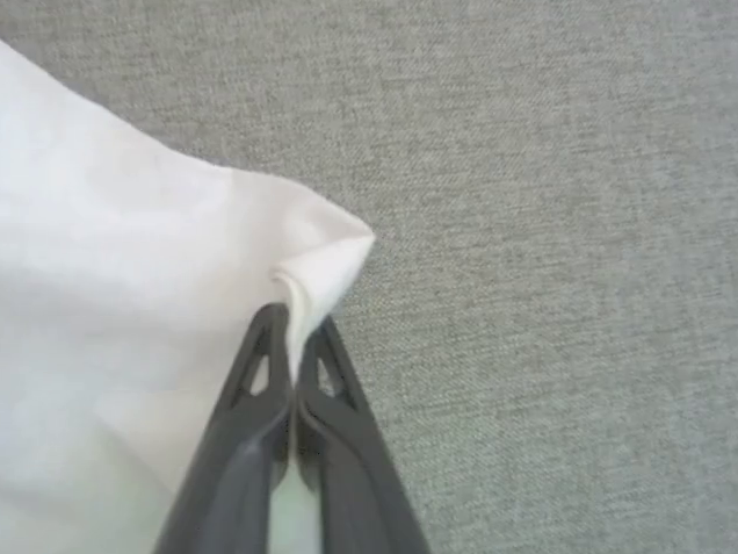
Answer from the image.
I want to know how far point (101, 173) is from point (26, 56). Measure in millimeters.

31

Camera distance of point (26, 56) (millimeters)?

112

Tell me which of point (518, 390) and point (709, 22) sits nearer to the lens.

point (518, 390)

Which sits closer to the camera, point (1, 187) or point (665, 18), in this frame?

point (1, 187)

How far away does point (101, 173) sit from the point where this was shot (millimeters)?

114

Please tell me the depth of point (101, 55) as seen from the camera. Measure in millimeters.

114

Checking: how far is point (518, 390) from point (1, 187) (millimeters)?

118

